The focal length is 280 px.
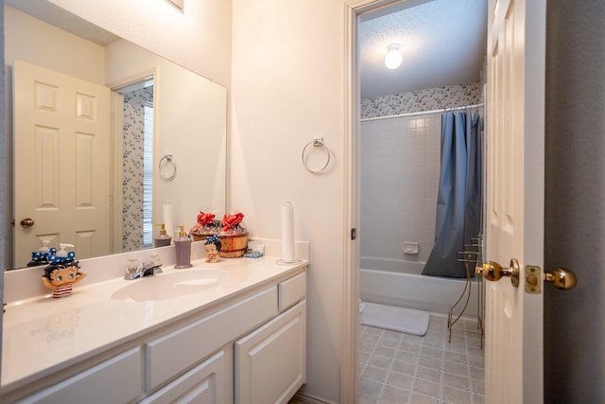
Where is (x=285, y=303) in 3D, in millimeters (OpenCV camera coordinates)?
(-78, 479, 1340)

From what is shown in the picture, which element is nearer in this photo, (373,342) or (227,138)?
(227,138)

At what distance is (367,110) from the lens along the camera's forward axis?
3.81 metres

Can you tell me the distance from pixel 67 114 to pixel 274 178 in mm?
955

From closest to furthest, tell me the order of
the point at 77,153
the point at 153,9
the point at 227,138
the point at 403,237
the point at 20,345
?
the point at 20,345 → the point at 77,153 → the point at 153,9 → the point at 227,138 → the point at 403,237

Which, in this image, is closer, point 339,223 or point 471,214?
point 339,223

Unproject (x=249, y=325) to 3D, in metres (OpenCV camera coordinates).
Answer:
(-0.21, 0.48, 1.10)

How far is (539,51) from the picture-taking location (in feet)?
1.89

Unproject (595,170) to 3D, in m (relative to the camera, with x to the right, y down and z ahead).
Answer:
(0.67, -0.07, 0.65)

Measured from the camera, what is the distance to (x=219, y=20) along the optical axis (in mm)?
1709

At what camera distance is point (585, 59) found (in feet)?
2.21

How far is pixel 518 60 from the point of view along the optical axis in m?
0.65

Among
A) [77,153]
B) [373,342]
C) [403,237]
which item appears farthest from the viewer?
[403,237]

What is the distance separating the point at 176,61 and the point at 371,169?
2.67m

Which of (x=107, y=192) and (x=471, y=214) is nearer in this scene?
(x=107, y=192)

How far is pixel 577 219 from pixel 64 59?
5.59 ft

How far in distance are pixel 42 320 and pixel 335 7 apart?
176 centimetres

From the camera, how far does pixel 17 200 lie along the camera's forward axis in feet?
3.10

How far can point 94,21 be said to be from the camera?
112 cm

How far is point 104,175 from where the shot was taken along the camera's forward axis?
1.18m

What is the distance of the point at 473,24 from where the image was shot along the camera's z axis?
6.99 ft

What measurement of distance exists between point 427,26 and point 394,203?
1918 millimetres

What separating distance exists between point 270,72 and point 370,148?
2231mm
